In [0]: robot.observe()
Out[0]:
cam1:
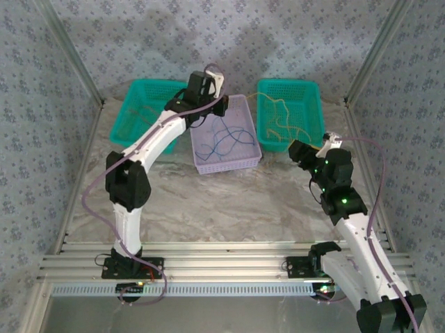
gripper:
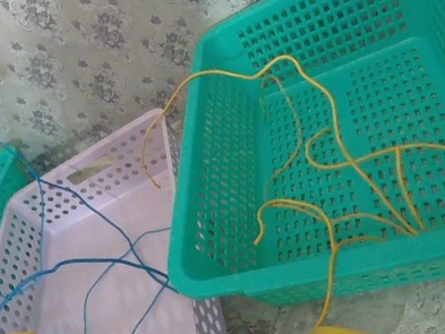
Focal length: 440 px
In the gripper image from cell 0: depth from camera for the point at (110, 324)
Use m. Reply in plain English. Its depth is about 0.450 m.
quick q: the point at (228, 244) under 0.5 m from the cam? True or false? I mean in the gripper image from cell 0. True
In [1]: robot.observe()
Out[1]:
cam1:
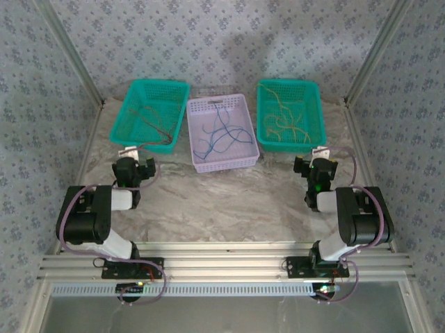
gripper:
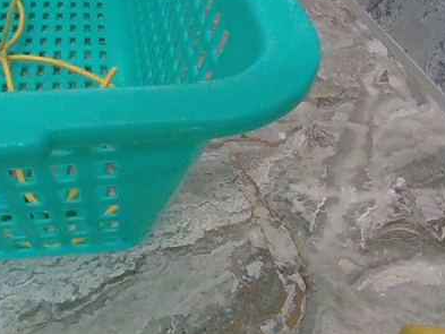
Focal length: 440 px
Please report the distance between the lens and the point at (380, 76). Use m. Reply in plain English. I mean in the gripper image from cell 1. Somewhere near 0.298 m.
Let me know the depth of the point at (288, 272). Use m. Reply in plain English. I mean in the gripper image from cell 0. About 0.273 m.
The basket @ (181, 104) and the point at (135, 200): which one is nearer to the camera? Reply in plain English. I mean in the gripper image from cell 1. The basket @ (181, 104) is closer.
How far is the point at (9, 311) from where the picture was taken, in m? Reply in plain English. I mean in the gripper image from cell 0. I'd estimate 0.473 m.
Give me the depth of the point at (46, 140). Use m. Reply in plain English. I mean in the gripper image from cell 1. Looks like 0.077 m.
